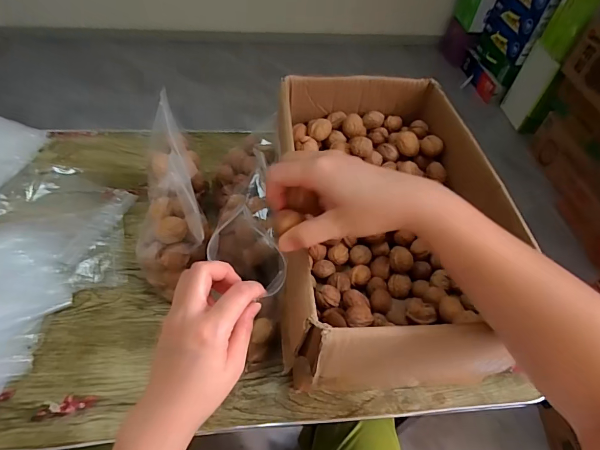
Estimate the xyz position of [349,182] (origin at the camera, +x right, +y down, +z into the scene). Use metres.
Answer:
(0.038, -0.033, 0.290)

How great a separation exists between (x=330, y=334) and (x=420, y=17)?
2578mm

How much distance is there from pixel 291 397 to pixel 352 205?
28.5 cm

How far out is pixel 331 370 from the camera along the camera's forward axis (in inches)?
14.33

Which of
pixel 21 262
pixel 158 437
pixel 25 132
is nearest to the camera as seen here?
pixel 158 437

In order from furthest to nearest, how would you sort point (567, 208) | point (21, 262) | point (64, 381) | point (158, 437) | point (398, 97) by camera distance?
point (567, 208), point (398, 97), point (21, 262), point (64, 381), point (158, 437)

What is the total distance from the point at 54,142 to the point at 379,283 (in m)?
0.635

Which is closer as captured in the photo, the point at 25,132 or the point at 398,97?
the point at 398,97

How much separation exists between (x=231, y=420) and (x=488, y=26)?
8.902ft

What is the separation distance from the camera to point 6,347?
46.4cm

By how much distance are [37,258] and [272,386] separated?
376mm

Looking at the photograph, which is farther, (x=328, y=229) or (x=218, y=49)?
(x=218, y=49)

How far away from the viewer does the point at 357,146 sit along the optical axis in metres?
0.558

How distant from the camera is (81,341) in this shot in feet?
1.588

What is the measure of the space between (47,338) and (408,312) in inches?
18.12

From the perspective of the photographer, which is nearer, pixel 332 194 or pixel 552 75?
pixel 332 194

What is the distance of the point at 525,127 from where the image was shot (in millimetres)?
2085

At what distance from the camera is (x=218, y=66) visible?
7.568 ft

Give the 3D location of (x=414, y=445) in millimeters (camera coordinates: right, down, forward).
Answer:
(352, 681, 1169)

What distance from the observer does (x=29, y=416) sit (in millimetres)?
431

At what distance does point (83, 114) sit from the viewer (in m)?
1.794

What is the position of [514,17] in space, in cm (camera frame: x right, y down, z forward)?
(121.4, -117.5, 214.4)

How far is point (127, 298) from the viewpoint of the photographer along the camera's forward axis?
20.94 inches
